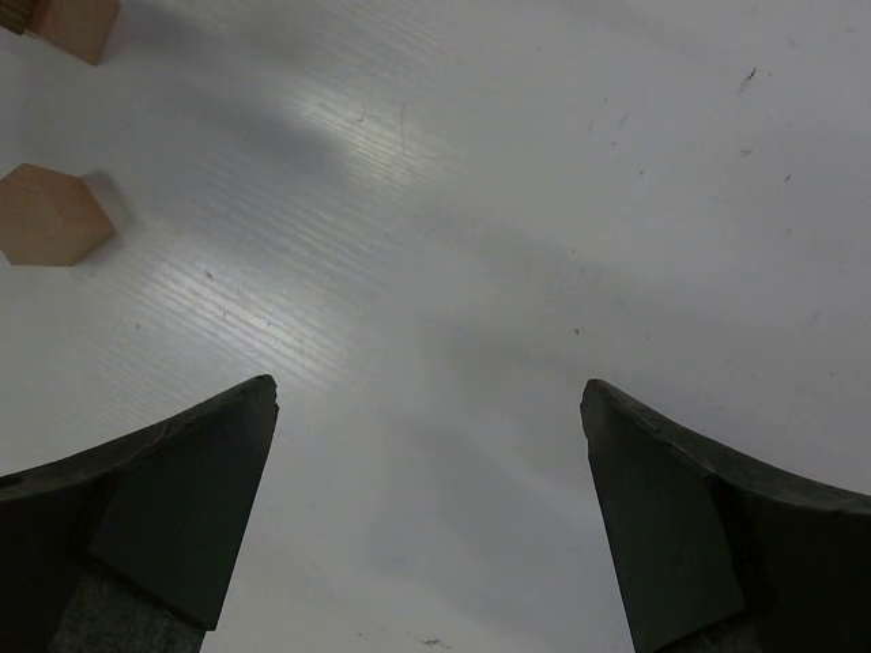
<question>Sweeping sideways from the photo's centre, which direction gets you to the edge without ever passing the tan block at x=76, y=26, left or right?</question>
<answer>right</answer>
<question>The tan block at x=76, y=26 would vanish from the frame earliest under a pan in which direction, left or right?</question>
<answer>right</answer>
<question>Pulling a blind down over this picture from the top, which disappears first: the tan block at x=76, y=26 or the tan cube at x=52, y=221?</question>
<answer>the tan block</answer>
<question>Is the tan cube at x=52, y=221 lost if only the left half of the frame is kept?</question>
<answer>no</answer>
